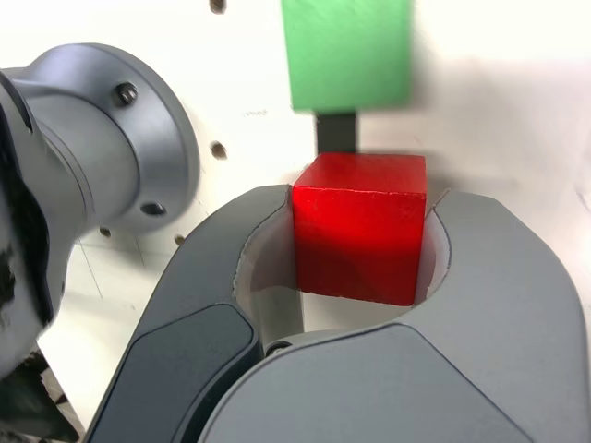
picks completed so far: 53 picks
[request] Which of the base flange at [111, 152] and the green cube at [346, 53] is the camera farther from?
[reply] The base flange.
[request] Which of these two is further from the camera: the red cube at [360, 227], the black strip at [337, 134]?
[reply] The black strip.
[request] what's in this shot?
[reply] A wrist-camera view of grey gripper fingers around a red cube, with a green block, a black strip and a round grey metal base on a white surface with holes.
[request] Less than 22 cm from the camera: is that where the spot at [392, 224] is? Return a boolean.
[reply] True
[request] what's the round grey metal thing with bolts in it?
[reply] A bolted flange, looks like a robot arm base
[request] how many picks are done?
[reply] 53 picks
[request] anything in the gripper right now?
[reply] Yes, a red cube is between the fingers.
